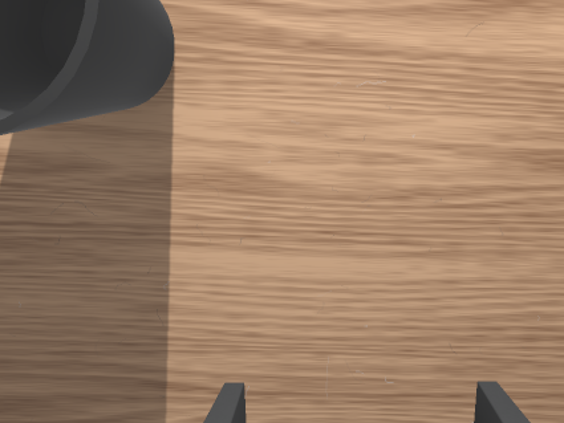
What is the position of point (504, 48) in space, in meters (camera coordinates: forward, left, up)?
(0.208, -0.100, 0.073)

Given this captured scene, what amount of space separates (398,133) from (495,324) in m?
0.110

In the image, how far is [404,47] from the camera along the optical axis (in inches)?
8.34

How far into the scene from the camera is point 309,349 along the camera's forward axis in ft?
0.781

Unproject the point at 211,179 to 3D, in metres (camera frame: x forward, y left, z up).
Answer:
(0.228, 0.032, 0.014)

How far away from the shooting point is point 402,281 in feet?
0.751

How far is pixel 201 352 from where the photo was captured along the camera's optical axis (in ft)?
0.795

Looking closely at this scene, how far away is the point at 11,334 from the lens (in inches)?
9.76

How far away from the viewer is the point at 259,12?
0.214m

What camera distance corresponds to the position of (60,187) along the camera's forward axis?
0.234 m

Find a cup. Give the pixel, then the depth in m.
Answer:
[24, 31], 0.209 m

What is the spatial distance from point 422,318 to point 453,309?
0.016 metres

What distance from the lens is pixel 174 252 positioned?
0.235m

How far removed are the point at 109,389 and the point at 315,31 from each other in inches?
8.07
